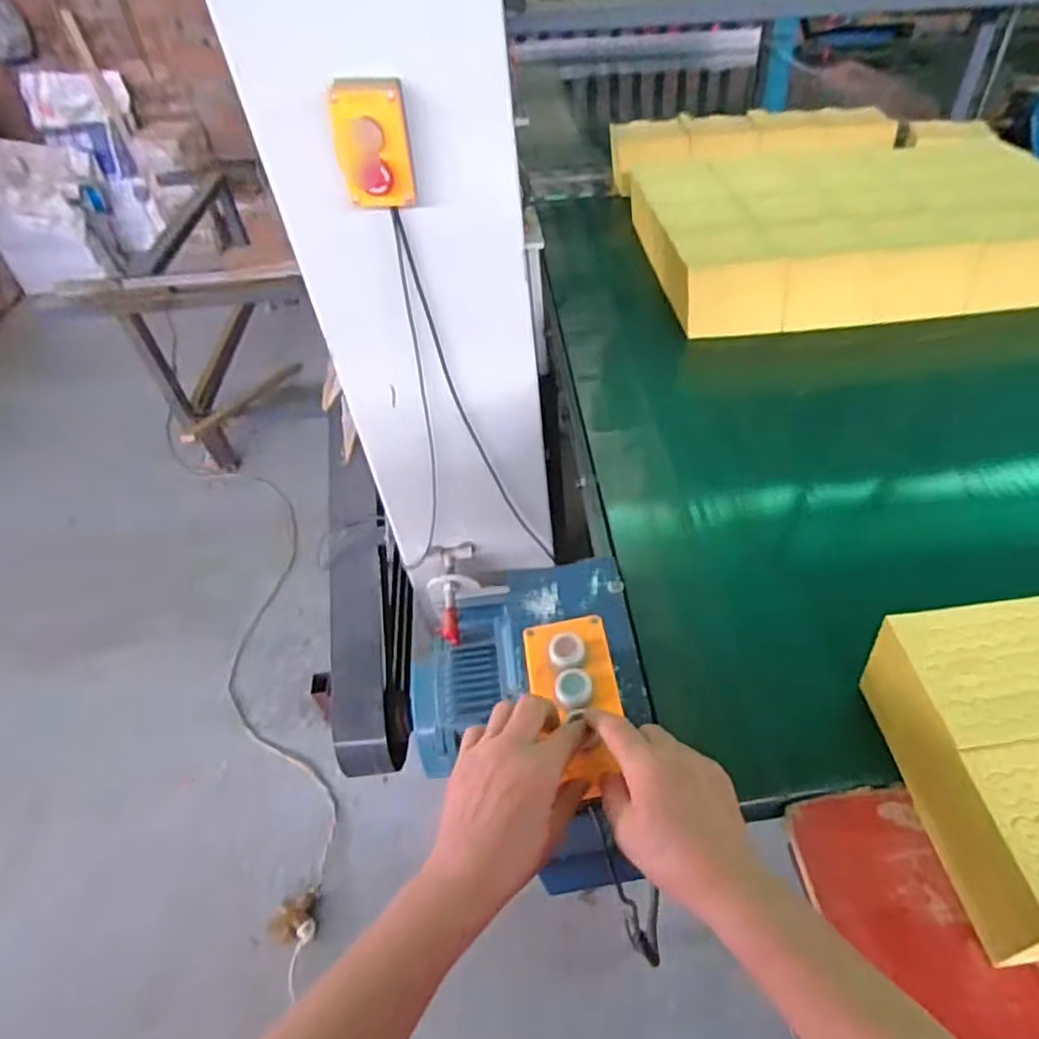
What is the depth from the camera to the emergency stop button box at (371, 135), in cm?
71.4
